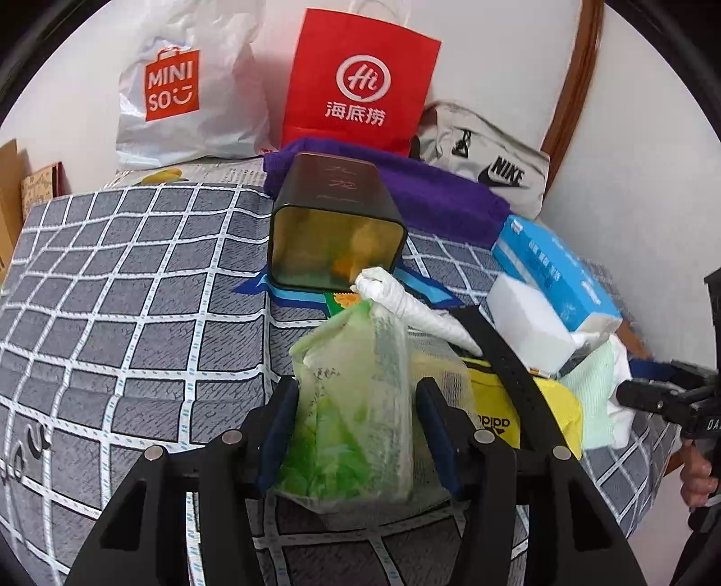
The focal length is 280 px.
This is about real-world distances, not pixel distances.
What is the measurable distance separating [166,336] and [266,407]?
0.085 metres

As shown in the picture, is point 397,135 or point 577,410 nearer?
point 577,410

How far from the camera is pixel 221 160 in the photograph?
0.332 metres

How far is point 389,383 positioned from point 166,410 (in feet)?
0.330

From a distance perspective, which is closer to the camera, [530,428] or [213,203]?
[530,428]

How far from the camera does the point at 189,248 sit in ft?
0.585

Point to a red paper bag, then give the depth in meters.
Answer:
(361, 77), 0.316 meters

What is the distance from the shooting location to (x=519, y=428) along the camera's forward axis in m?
0.118

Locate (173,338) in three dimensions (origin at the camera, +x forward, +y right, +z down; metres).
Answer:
(0.128, -0.100, 0.014)

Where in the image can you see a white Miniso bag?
(180, 90)

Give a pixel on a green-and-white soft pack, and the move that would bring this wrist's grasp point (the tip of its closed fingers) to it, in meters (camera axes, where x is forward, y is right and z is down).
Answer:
(352, 406), offset (-0.042, -0.001, -0.004)

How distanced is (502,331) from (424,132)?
43.2 centimetres

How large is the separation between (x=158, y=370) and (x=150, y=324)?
0.035m

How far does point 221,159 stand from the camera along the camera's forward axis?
0.335 metres

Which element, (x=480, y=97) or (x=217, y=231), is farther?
(x=480, y=97)

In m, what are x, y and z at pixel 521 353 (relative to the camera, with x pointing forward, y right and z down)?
(0.165, 0.115, 0.028)

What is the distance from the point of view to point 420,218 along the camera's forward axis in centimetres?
27.5

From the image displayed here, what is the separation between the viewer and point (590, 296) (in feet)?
0.581

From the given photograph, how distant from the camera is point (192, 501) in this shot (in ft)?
0.248

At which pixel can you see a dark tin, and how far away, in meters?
[334,226], 0.151 meters

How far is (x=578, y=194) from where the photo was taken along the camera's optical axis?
20.98 inches
